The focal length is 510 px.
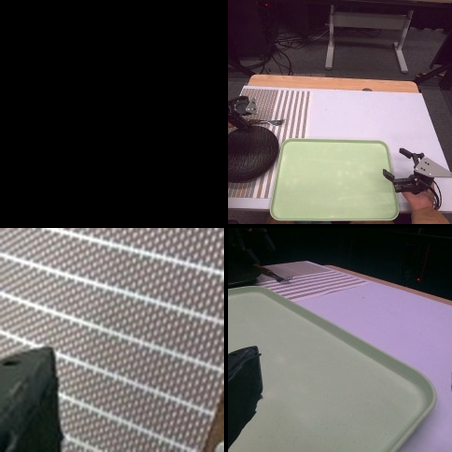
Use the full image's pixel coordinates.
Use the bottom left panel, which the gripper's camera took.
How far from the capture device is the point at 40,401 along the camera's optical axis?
0.090 metres

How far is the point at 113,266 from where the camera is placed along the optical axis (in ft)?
0.530

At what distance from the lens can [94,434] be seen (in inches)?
6.55

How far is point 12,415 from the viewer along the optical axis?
0.081 meters

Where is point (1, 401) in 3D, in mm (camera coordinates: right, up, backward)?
(-17, -10, -82)

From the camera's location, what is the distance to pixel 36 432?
0.086 m

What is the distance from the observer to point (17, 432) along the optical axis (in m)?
0.080

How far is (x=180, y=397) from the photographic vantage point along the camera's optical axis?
5.87 inches

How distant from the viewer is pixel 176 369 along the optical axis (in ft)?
0.491

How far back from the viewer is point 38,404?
0.291 feet

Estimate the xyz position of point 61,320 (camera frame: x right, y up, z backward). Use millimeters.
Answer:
(-16, 6, -173)

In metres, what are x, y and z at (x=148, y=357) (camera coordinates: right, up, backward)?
(0.011, -0.006, -0.155)
